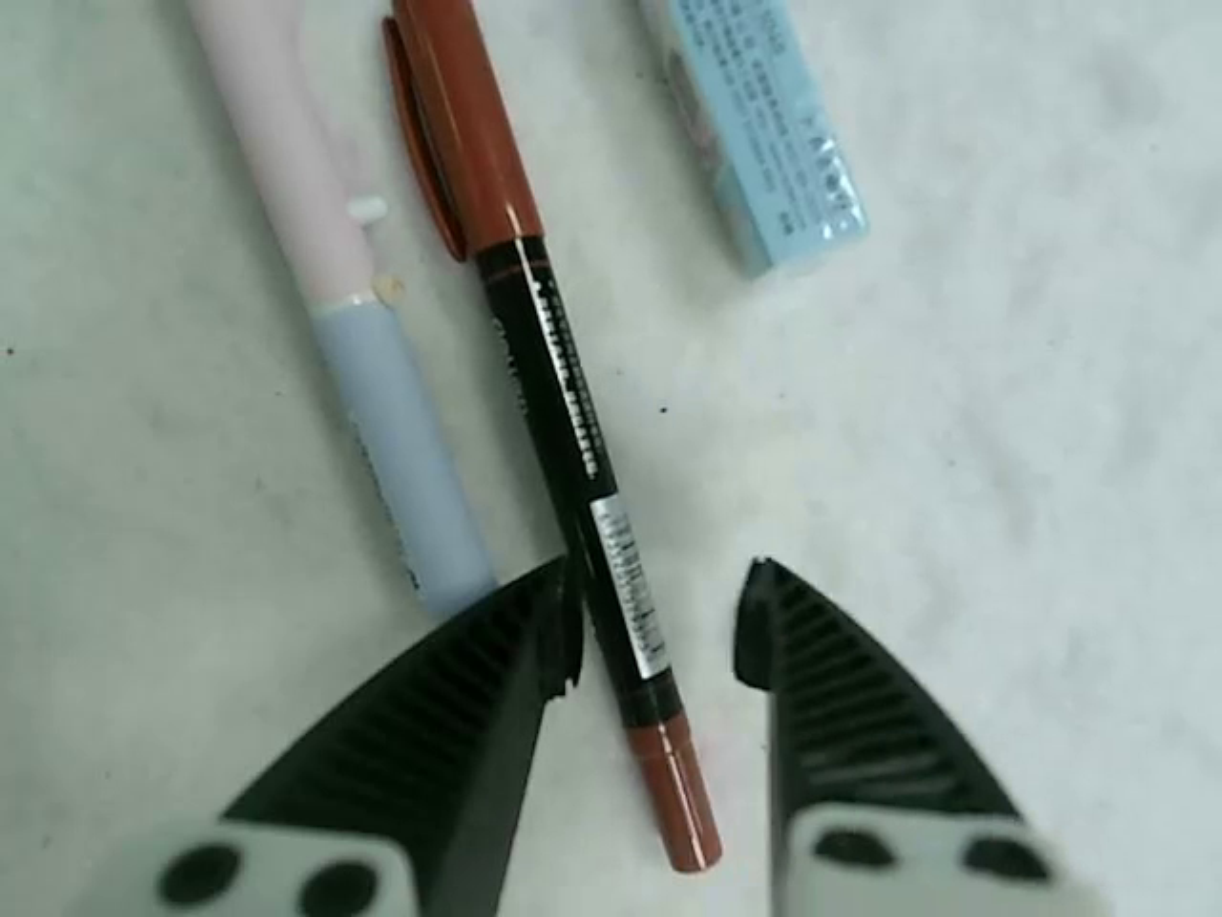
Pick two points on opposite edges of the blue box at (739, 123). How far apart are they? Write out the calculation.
True span ≈ 2.2 cm
Edges: (689, 143), (818, 94)
Span in pixels = √((818 − 689)² + (143 − 94)²) = 138 px
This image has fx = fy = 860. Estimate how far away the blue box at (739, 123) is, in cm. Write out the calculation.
Depth = focal length × true span ÷ span in pixels = 860 × 2.2 ÷ 138 = 13.7 cm
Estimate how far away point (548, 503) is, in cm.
15.1
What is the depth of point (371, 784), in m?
0.086
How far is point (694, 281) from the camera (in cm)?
15.0
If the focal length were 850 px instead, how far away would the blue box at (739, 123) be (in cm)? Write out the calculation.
Depth = focal length × true span ÷ span in pixels = 850 × 2.2 ÷ 138 = 13.6 cm
